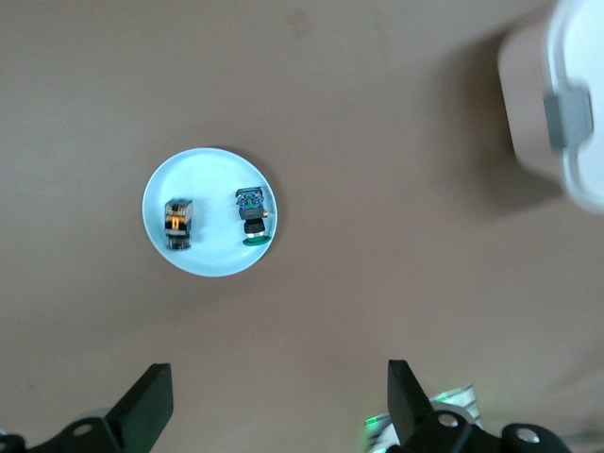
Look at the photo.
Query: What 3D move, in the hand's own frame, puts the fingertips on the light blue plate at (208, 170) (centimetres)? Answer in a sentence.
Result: In the gripper frame, the offset from the fingertips to the light blue plate at (208, 170) is 12.4 centimetres to the left, 11.5 centimetres up and 35.0 centimetres forward.
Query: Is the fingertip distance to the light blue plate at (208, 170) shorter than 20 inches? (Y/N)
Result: Y.
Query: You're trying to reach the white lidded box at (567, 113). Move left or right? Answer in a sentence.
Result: To center on the white lidded box at (567, 113), the arm must translate right.
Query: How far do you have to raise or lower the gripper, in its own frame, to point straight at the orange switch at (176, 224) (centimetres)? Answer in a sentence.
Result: The gripper's vertical error to the orange switch at (176, 224), expressed in its own frame, is 4.2 centimetres up.
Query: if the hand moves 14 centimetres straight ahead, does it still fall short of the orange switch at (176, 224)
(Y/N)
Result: Y.
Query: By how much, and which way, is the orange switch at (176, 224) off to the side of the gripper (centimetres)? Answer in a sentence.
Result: The side-to-side move that centers the gripper on the orange switch at (176, 224) is 16.3 centimetres to the left.
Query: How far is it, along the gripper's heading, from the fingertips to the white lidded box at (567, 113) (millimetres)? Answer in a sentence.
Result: For the fingertips to be even with the white lidded box at (567, 113), the arm must advance 205 millimetres.
